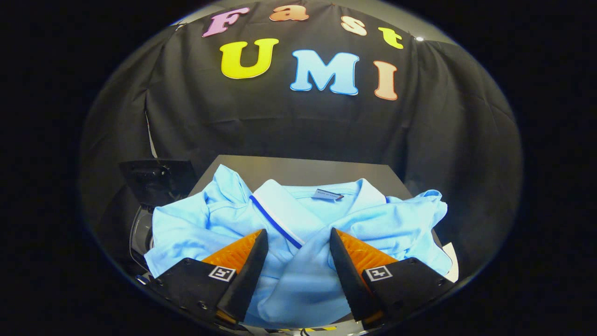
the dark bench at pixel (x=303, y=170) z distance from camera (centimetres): 28.2
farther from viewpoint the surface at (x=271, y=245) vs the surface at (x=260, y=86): surface at (x=260, y=86)
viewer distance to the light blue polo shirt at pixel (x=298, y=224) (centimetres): 14.3
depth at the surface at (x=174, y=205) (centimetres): 13.3
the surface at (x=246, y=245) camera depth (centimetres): 10.4
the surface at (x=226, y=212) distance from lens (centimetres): 14.5
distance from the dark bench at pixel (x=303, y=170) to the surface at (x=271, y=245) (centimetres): 17.9
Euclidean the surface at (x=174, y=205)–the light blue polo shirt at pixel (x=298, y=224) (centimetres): 15.3
